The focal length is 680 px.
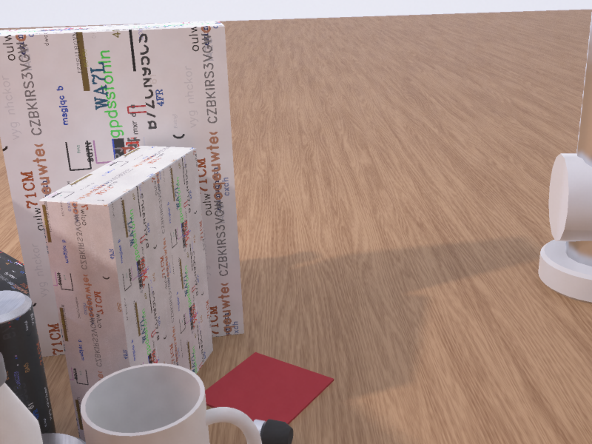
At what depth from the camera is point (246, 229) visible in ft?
3.359

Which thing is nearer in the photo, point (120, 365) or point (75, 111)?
point (120, 365)

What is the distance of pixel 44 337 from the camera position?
693mm

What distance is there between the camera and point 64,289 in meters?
0.521

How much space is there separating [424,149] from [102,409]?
1057mm

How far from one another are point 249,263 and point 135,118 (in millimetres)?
322

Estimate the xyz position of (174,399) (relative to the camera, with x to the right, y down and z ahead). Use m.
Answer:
(-0.090, 0.131, 0.504)

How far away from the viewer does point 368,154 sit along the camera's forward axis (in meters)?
1.399

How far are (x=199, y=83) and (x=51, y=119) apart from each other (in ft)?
0.452

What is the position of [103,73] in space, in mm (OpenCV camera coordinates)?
(-173, -134, 616)

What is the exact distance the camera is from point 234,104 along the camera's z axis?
1935 mm

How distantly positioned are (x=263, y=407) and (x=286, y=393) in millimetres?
28

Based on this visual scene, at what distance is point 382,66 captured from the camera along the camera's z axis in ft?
8.375

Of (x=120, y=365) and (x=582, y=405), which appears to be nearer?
(x=120, y=365)

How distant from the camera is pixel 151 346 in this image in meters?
0.564

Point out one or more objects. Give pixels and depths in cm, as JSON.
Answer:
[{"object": "tile", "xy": [267, 388], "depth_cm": 63.4}, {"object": "box", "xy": [129, 266], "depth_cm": 52.0}, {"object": "plug", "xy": [274, 431], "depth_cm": 54.8}]

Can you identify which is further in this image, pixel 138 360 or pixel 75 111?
pixel 75 111

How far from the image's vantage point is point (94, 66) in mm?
612
